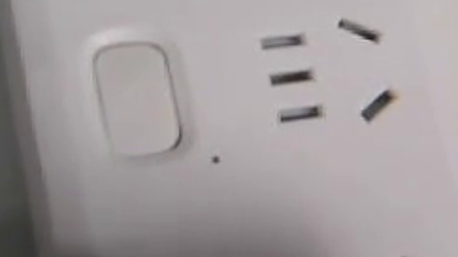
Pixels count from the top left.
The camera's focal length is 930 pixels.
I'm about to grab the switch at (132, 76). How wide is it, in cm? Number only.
1.1

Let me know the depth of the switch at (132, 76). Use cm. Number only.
14.8

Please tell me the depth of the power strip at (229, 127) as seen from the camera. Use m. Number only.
0.151

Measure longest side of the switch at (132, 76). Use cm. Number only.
1.8

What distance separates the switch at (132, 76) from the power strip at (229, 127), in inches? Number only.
0.7

